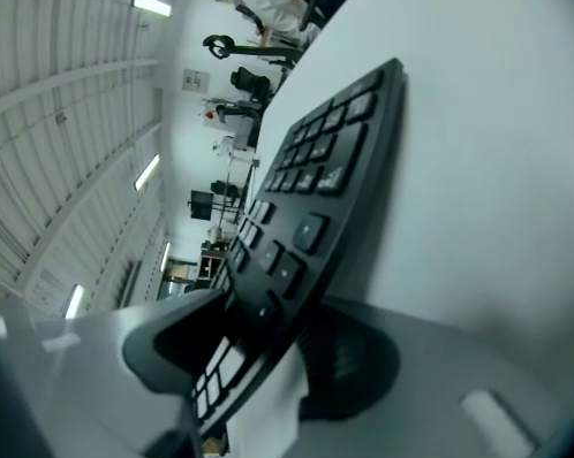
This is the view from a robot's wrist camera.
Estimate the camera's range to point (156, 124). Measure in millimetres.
2866
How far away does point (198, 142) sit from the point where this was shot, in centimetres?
358.3
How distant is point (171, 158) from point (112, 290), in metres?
3.596
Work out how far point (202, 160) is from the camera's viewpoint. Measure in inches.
157.0
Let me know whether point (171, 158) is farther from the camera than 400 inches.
no
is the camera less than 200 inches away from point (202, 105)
yes
